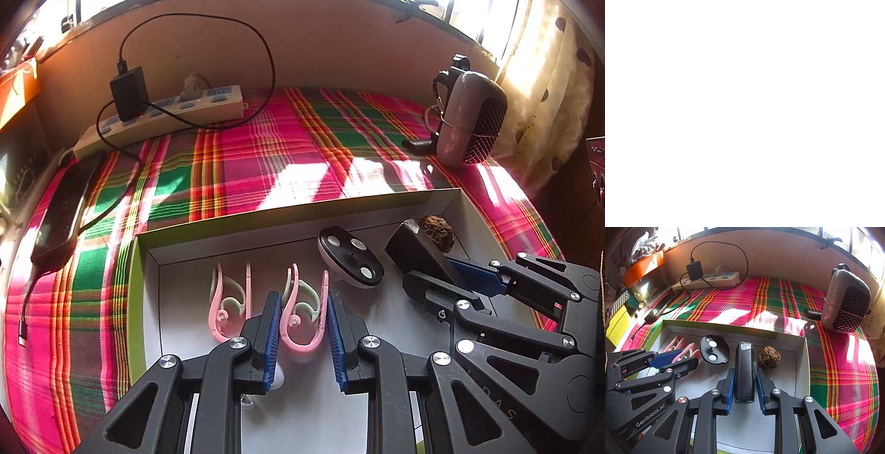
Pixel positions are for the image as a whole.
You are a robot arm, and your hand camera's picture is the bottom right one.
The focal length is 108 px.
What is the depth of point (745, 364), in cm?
10.8
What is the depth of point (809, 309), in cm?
20.1
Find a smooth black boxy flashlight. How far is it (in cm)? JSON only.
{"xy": [744, 372], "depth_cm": 10.3}
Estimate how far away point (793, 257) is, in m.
0.249
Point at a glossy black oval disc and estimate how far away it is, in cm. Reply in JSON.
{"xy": [714, 352], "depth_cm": 13.4}
